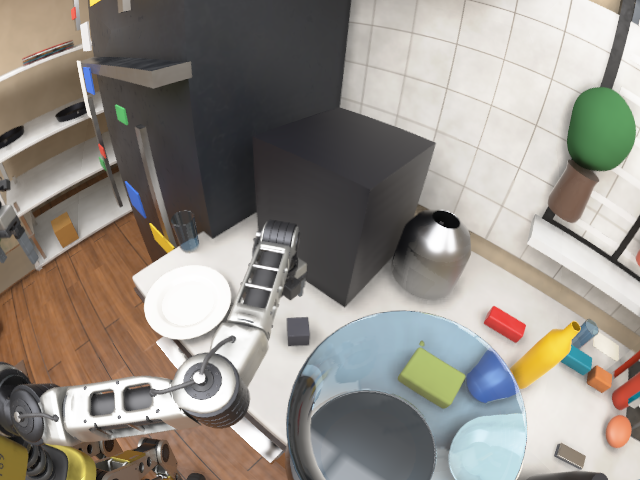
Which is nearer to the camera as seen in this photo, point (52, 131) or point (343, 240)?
point (343, 240)

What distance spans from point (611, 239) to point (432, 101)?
29.38 inches

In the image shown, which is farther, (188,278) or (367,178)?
(188,278)

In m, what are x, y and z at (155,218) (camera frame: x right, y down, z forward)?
(-0.771, -0.101, 1.305)

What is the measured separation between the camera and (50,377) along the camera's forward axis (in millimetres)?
1247

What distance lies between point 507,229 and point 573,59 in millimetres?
602

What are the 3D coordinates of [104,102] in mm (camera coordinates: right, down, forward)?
(-1032, -658, 1124)

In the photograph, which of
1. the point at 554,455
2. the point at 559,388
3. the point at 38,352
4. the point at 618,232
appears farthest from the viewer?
the point at 38,352

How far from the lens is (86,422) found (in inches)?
10.23

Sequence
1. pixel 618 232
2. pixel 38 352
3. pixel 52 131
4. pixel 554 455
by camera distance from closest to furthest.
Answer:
pixel 554 455, pixel 618 232, pixel 38 352, pixel 52 131

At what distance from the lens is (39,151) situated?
7.067ft

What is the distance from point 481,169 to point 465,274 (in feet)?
1.132

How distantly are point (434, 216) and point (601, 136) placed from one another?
532 millimetres

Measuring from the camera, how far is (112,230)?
224.6cm

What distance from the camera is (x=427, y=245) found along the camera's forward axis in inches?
28.66

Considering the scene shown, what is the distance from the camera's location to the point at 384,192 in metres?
0.606

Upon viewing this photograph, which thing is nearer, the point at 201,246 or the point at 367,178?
the point at 367,178

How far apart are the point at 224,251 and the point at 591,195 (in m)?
1.139

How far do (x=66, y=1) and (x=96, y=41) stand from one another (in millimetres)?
2105

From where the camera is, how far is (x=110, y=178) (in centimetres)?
126.2

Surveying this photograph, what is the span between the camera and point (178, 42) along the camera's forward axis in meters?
0.555

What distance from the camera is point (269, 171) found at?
70.4cm

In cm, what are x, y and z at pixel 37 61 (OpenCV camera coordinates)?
(-184.8, -116.8, 116.2)
